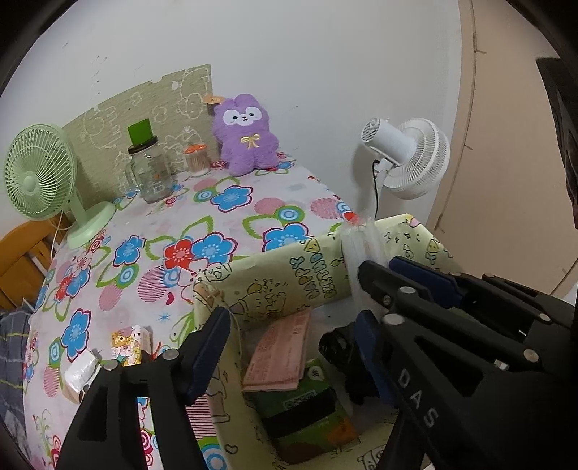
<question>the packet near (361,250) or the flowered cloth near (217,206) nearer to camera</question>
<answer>the packet</answer>
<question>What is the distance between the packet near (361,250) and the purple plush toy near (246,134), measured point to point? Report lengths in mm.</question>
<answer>407 mm</answer>
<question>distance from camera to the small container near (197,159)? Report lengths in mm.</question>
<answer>465 mm</answer>
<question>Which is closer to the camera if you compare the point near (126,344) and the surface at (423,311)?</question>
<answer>the surface at (423,311)</answer>
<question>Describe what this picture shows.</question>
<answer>A black gripper reaches over an open patterned box with several items inside, on a table with a flowered cover that also holds a green fan, a jar with a green lid and a purple plush toy, with a white fan by the wall behind.</answer>
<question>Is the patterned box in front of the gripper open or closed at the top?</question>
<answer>The box is open at the top.</answer>
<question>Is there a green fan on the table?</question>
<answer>Yes, there is.</answer>
